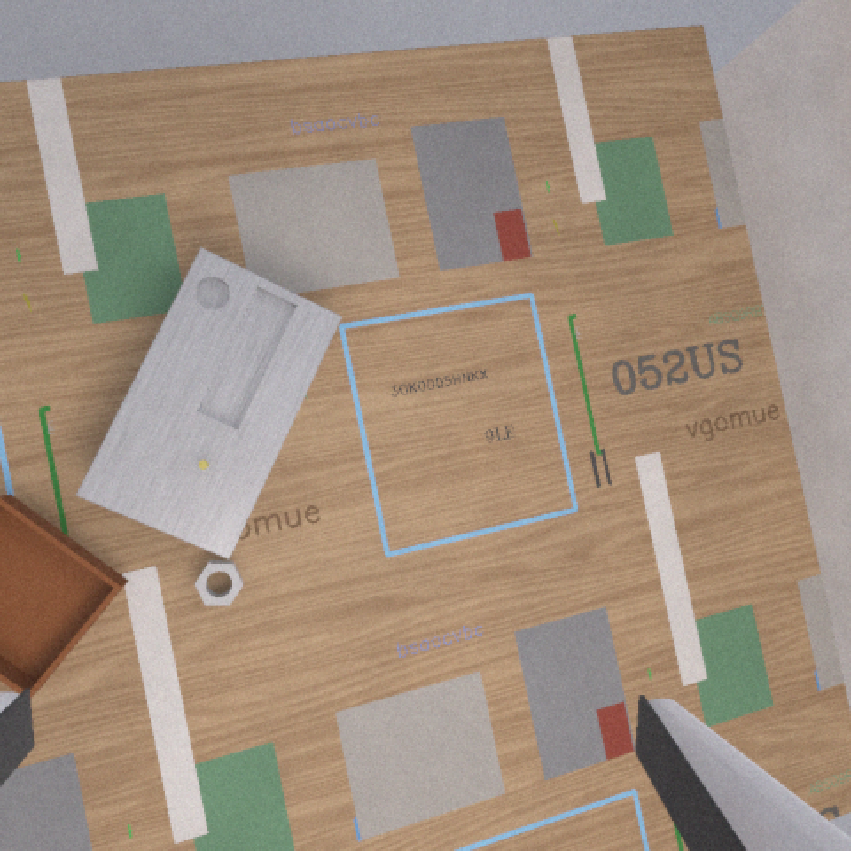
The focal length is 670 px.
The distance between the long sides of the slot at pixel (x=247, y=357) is 26 mm.
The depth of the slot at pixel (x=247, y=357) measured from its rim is 7 mm.
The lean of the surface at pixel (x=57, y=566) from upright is 90°.
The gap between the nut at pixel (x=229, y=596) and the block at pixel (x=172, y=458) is 7 mm.
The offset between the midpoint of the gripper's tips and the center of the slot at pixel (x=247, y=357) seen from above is 108 mm.
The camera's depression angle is 75°.
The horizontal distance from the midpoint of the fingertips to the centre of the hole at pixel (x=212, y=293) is 149 mm.
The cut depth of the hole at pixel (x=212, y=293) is 8 mm.
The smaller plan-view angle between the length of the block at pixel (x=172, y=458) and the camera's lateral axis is 66°.
